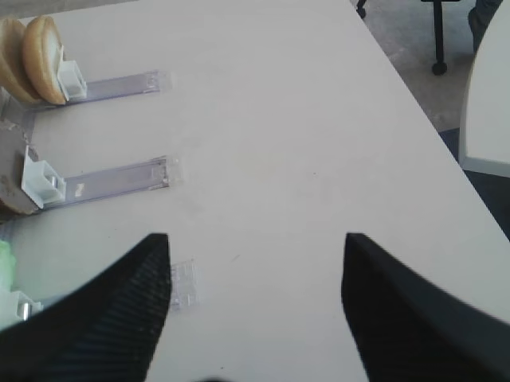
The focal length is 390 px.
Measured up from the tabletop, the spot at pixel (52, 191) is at 0.6in.
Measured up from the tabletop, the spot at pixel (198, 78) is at 0.0in.
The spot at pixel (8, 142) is 2.8in above the tabletop.
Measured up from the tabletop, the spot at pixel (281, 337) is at 0.0in.
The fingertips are 7.8in off the tabletop.
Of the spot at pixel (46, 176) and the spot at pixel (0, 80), the spot at pixel (46, 176) is lower.
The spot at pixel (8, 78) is 2.5in above the tabletop.
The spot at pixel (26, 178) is 1.8in above the tabletop.
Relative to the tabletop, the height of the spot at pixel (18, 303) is 1.3in.
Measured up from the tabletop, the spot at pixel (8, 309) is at 1.7in.
